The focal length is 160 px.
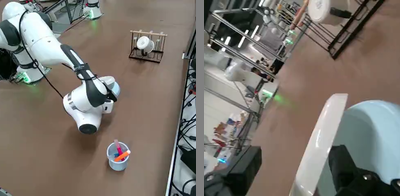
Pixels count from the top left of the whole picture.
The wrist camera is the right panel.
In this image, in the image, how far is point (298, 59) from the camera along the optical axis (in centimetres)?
116.9

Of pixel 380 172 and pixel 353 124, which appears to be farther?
pixel 353 124

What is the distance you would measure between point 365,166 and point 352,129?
6.2cm

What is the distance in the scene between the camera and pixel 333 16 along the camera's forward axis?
0.44 meters

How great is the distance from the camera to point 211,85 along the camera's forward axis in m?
5.68

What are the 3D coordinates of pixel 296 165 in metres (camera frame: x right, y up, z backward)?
(-0.014, -0.164, -0.382)

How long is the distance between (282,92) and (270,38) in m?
5.79

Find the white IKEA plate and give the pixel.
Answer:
(321, 135)

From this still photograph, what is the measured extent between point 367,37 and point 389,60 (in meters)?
0.16

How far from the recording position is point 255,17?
6.29 metres

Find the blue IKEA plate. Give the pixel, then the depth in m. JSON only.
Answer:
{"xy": [382, 135], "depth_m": 0.190}

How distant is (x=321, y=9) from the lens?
435mm

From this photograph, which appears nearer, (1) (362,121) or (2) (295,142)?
(1) (362,121)

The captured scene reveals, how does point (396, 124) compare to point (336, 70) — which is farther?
point (336, 70)

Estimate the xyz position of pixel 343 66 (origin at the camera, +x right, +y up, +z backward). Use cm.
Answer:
(11.8, 9.2, -45.0)

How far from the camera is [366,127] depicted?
0.22m

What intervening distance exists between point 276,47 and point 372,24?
6.28 metres

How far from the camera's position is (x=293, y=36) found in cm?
277.4

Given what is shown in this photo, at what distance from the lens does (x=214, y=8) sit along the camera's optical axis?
225.2 centimetres
